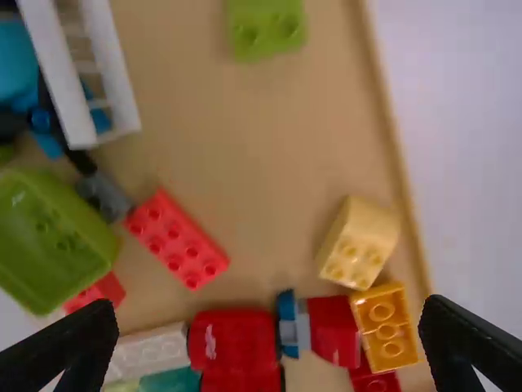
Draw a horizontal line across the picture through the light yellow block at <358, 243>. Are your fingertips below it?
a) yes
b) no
a) yes
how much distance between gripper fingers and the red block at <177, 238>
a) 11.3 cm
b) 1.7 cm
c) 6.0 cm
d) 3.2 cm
a) 11.3 cm
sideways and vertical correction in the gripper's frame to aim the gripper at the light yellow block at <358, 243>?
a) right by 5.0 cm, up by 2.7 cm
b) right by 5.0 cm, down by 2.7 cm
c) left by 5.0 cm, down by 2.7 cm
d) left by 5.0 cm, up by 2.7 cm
b) right by 5.0 cm, down by 2.7 cm
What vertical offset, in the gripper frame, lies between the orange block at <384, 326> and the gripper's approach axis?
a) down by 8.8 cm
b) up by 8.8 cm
a) down by 8.8 cm
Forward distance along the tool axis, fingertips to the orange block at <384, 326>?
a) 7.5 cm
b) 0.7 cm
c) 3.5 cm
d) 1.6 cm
a) 7.5 cm
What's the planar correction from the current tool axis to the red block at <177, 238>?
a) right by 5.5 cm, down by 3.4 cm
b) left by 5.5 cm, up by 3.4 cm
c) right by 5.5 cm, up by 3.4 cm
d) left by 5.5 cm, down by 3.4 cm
d) left by 5.5 cm, down by 3.4 cm
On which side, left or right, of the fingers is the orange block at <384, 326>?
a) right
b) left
a) right
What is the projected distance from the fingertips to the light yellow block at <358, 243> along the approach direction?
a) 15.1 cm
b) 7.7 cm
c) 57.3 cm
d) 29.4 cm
b) 7.7 cm
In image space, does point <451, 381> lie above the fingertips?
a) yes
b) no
b) no
